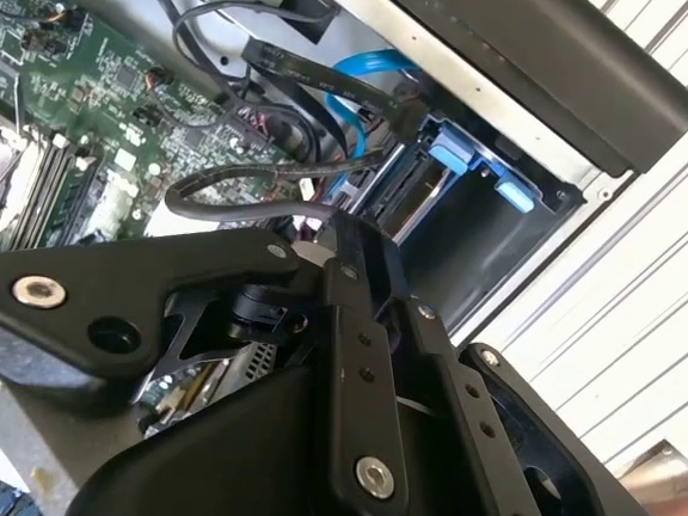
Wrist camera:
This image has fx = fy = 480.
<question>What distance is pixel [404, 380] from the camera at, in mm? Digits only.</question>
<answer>112</answer>
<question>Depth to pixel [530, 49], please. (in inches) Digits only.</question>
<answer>6.1</answer>
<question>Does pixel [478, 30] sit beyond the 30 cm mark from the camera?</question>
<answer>no</answer>
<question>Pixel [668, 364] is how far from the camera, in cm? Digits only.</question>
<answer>38.5</answer>
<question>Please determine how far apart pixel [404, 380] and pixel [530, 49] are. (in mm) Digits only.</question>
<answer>117</answer>
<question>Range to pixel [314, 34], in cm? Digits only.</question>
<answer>22.7</answer>
